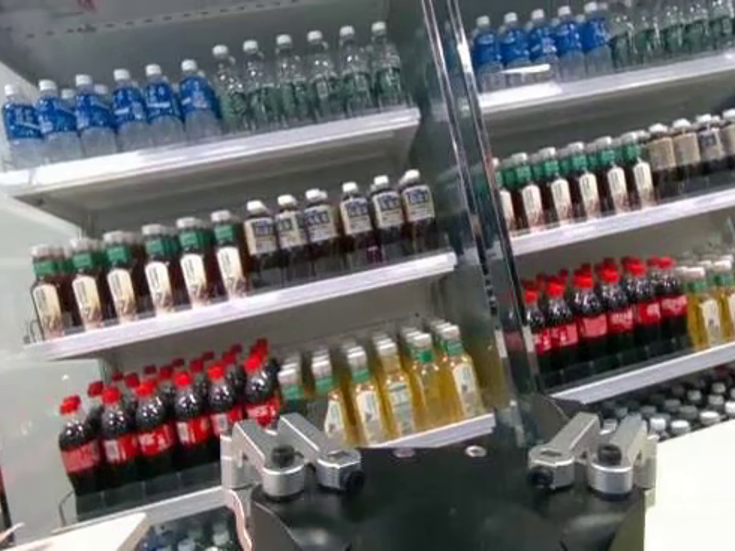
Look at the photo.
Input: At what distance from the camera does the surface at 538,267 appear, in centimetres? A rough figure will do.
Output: 136 cm
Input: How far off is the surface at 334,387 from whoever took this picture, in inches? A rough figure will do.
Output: 41 in
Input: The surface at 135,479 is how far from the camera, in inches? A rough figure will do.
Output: 39 in
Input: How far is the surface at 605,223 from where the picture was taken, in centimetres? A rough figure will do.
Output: 109 cm
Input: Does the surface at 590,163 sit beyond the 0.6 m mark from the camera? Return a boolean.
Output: true
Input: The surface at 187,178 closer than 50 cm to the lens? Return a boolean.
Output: false
